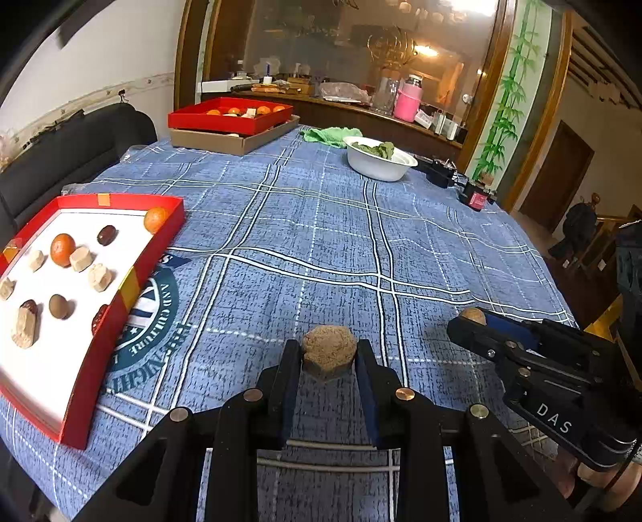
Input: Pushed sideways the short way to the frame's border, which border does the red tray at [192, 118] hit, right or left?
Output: left
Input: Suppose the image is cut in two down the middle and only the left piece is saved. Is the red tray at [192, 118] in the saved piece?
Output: yes
